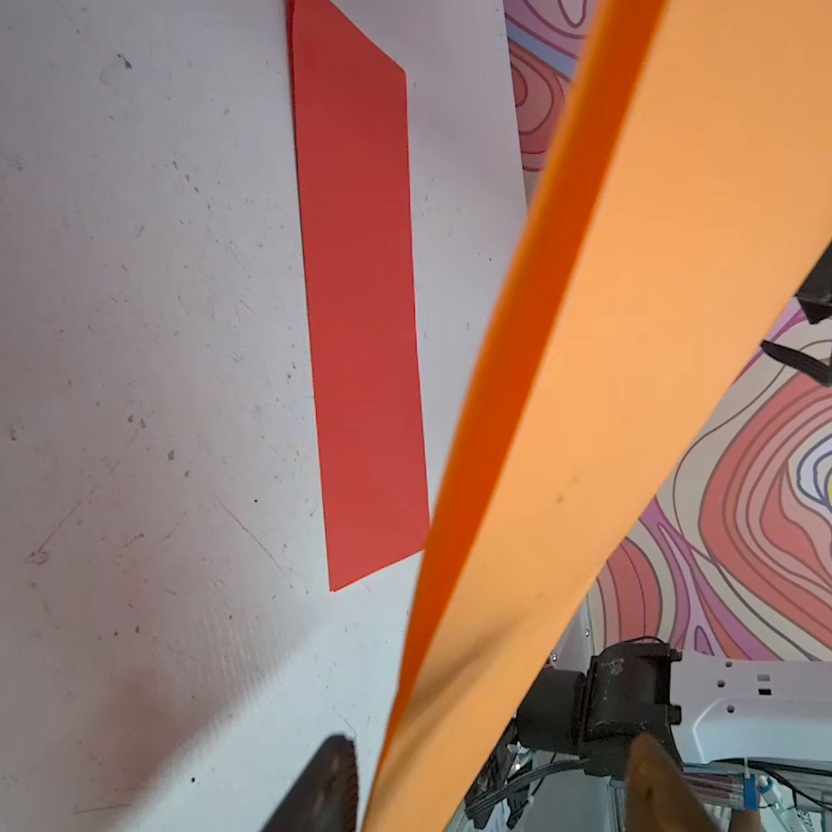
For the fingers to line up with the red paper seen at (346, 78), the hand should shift 8.0 centimeters left.
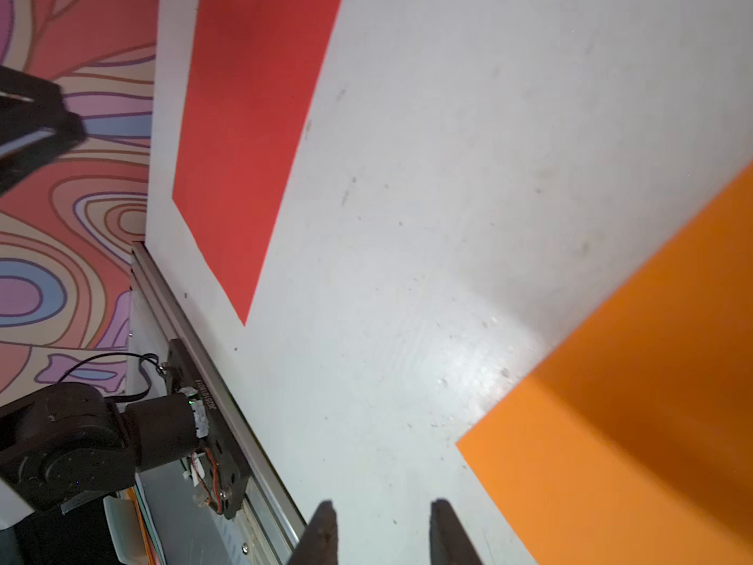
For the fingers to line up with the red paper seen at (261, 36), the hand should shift 9.5 centimeters left.
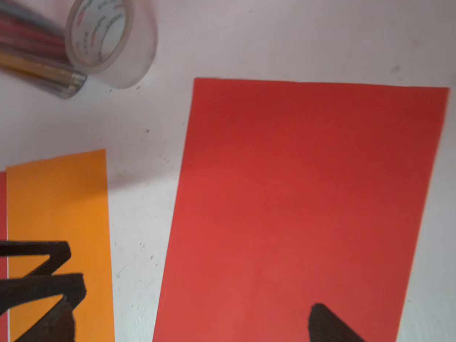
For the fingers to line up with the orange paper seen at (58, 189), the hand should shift 19.8 centimeters left.
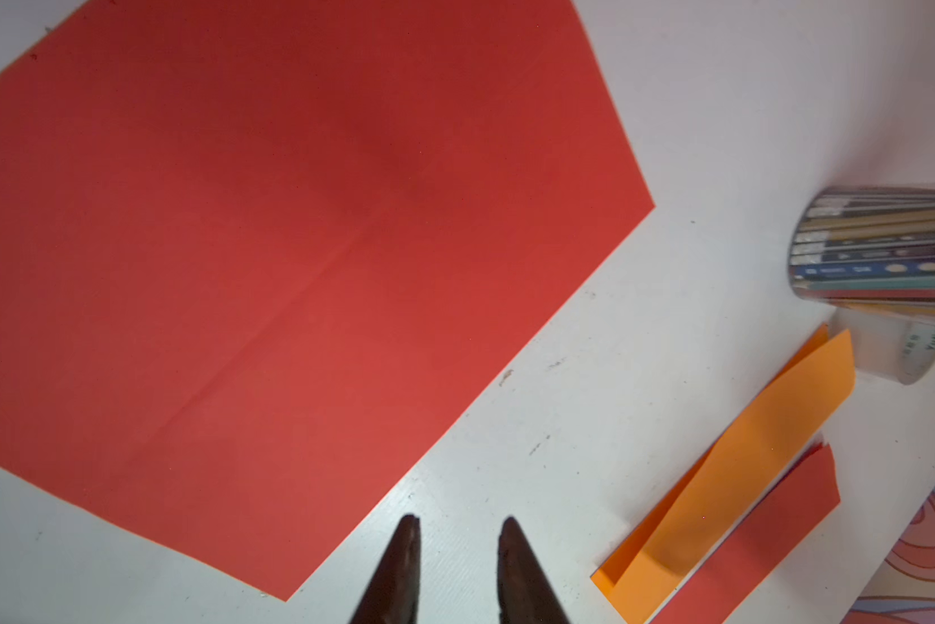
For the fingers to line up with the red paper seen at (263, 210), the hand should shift 7.7 centimeters left.
